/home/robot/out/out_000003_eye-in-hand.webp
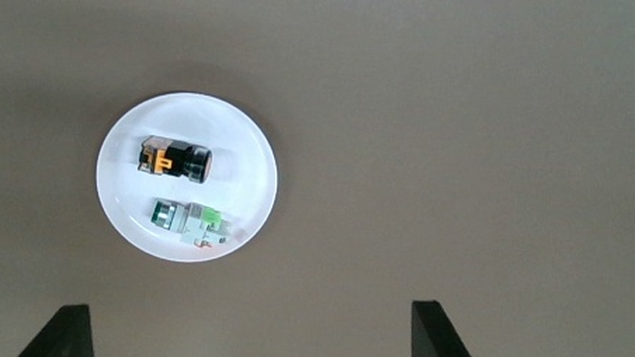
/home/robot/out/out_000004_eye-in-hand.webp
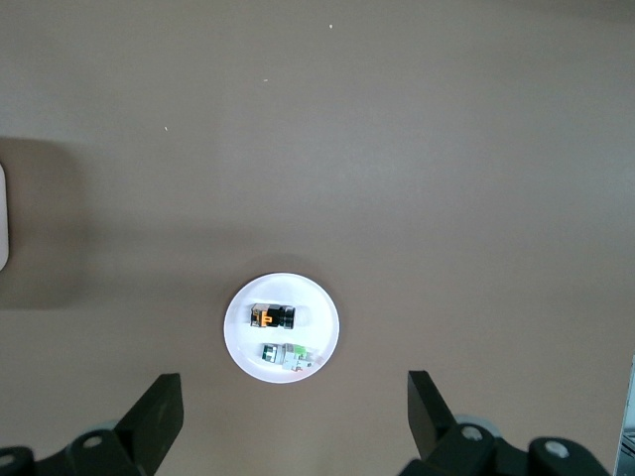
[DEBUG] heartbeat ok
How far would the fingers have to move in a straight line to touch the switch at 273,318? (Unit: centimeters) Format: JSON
{"value_cm": 43.5}

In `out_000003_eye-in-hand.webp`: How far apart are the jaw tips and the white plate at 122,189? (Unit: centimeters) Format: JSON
{"value_cm": 43.0}

